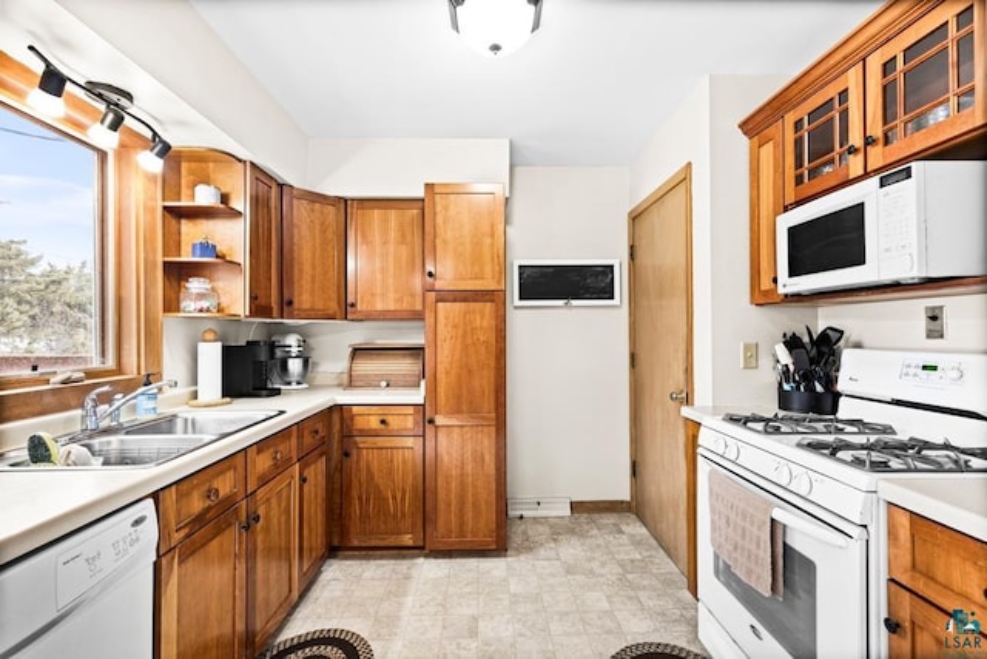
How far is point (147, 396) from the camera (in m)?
1.98
